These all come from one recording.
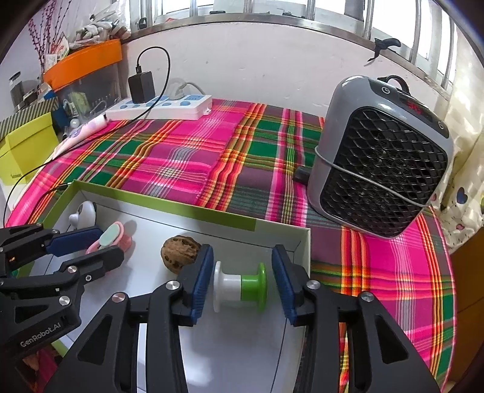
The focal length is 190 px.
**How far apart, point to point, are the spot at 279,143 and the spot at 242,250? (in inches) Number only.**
7

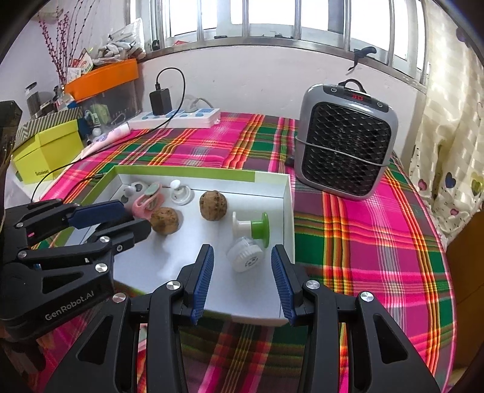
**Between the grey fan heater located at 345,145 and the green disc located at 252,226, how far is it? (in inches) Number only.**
5

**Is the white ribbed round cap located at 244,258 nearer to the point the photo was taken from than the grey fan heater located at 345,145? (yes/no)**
yes

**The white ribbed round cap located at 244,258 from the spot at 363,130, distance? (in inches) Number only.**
7

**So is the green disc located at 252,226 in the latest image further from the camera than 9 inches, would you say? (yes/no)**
no

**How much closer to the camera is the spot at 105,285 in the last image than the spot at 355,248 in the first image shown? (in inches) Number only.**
3

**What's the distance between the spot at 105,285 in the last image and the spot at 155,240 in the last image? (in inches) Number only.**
4

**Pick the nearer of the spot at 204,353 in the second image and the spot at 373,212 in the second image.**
spot at 204,353 in the second image

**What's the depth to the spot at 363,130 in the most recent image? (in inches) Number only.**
6

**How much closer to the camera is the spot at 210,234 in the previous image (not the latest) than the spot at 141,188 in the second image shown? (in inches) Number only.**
2

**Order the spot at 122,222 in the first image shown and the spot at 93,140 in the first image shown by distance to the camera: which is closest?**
spot at 122,222 in the first image shown

